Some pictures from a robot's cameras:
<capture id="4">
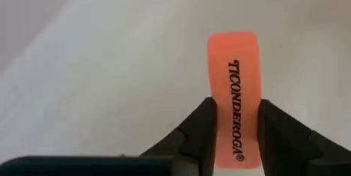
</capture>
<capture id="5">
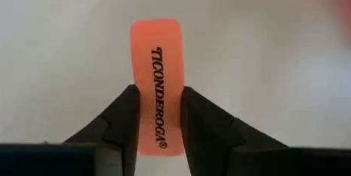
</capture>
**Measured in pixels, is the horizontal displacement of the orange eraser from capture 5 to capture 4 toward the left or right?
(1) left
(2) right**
(2) right

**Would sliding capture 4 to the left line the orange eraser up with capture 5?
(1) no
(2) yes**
(2) yes

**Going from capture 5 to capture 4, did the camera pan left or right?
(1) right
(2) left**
(2) left

